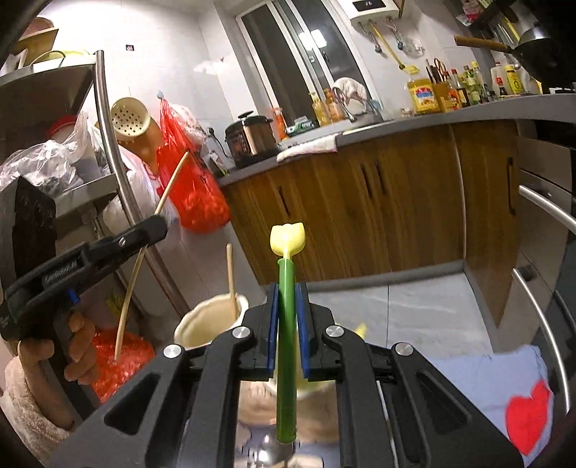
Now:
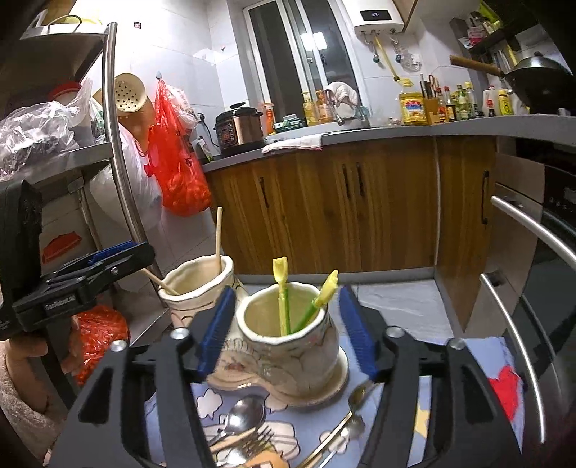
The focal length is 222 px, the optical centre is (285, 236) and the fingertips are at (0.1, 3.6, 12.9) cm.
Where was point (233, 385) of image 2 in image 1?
[261, 421]
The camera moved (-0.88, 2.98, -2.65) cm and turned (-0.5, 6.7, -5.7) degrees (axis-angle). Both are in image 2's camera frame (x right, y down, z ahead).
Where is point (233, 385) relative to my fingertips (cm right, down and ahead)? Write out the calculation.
Match in image 1: (261, 421)
Lens distortion: too large to triangulate
Depth ≈ 20.8 cm
Right of the camera ≈ -6.0 cm
Down from the camera ≈ 17.1 cm
From the fingertips = (right, down, depth) − fingertips = (-6.0, 17.1, 20.8) − (0.1, 3.6, 12.9) = (-6.1, 13.5, 7.9) cm
If I closed now, would that point be between the fingertips? no
